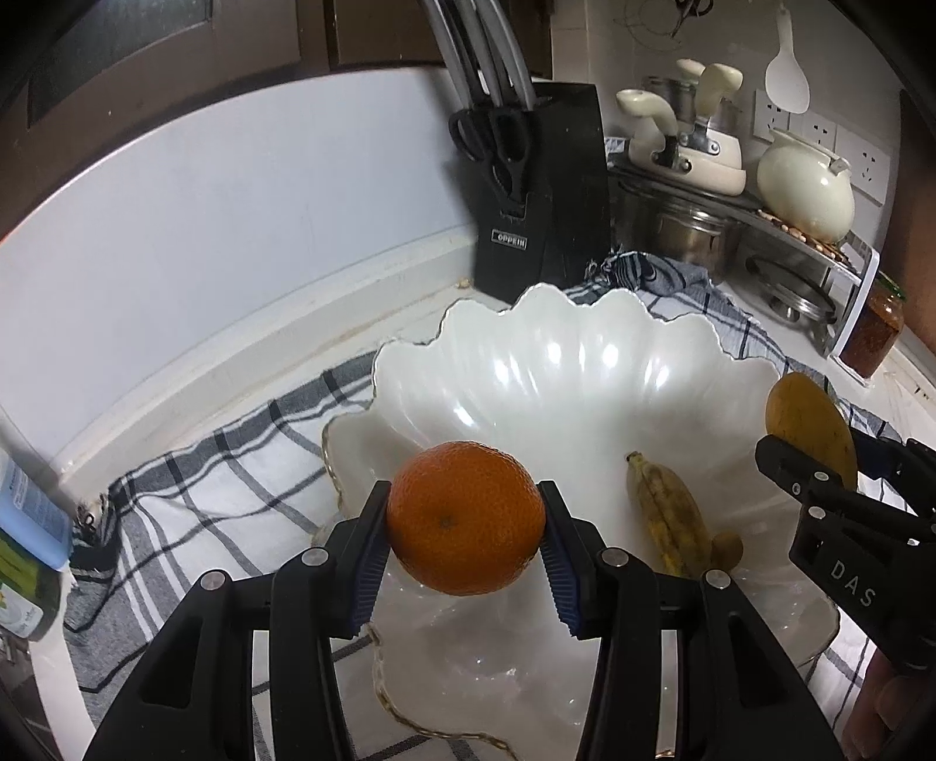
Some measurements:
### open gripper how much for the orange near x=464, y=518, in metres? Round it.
0.04 metres

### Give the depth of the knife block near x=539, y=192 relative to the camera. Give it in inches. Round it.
11 inches

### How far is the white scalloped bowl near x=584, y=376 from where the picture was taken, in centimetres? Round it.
25 centimetres

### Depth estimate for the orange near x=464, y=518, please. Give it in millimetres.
89 millimetres

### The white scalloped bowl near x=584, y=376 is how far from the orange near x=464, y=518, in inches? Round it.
7 inches

